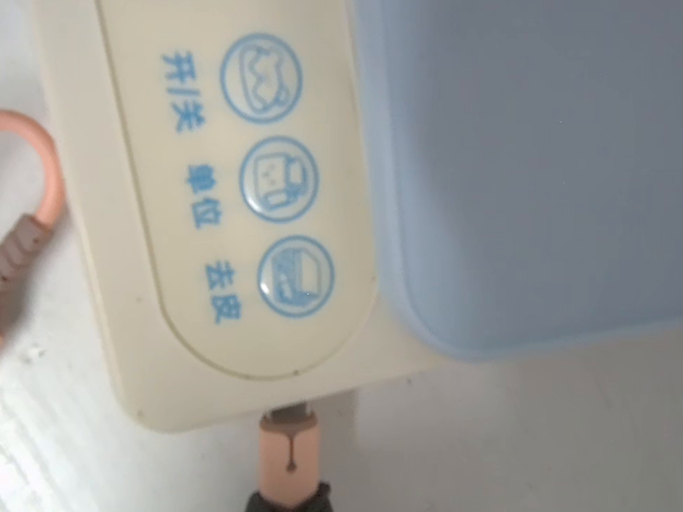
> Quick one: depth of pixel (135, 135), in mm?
67 mm
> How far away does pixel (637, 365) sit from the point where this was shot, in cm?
12.0 cm
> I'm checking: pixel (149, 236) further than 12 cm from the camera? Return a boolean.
False
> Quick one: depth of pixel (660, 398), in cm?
12.3 cm
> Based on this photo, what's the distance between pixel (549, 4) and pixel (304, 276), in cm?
5.7 cm
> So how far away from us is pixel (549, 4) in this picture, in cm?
8.1 cm
